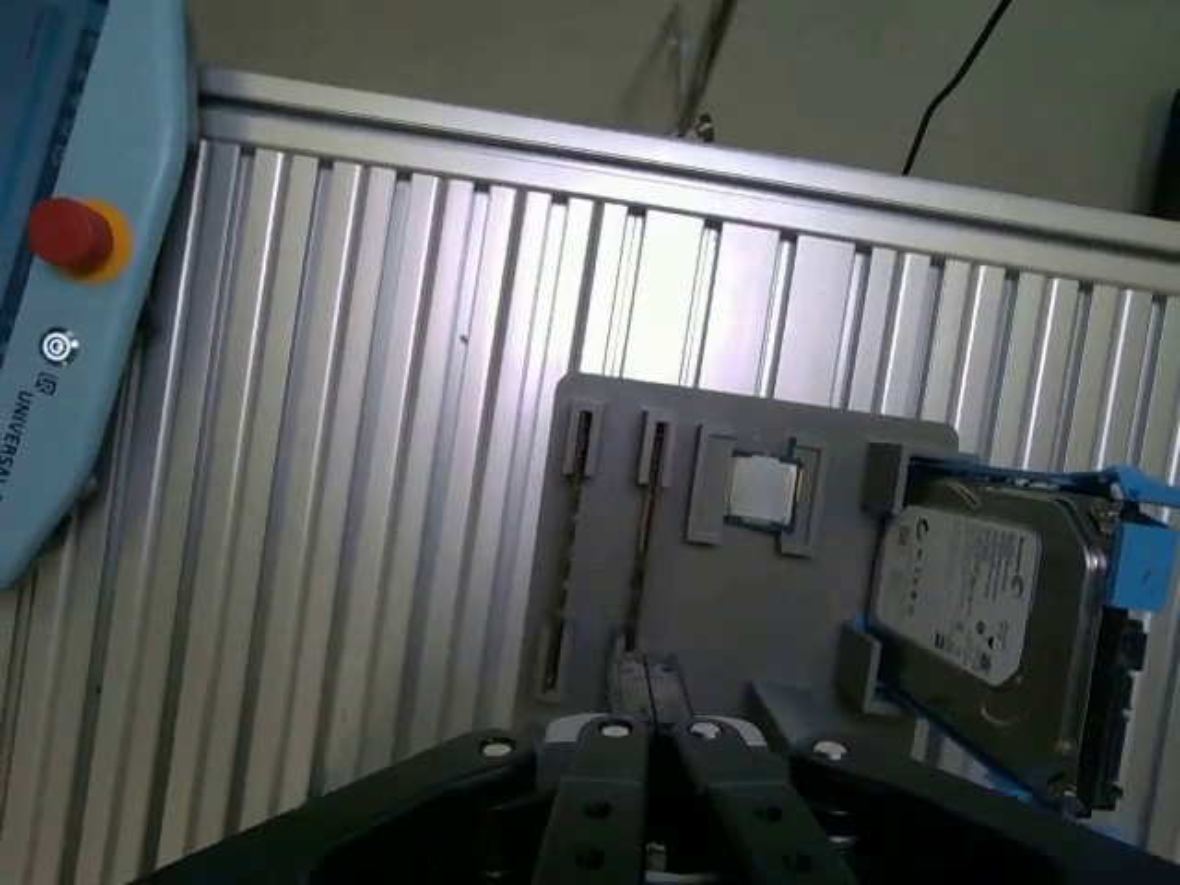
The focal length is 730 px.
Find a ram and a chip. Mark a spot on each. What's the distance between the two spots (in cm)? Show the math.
Ram: pixel (644, 542), depth ~ 36.1 cm
Chip: pixel (760, 491), depth ~ 35.7 cm
Difference in the image plane ~ 6.2 cm
Depth difference = 36.1 - 35.7 = 0.4 cm
Distance = sqrt(difference in the image plane**2 + depth difference**2) = sqrt(6.2**2 + 0.4**2) = 6.2 cm
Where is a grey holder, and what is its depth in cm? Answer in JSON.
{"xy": [738, 618], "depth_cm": 36.7}
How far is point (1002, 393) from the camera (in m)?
0.374
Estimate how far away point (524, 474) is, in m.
0.369
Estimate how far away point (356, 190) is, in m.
0.365
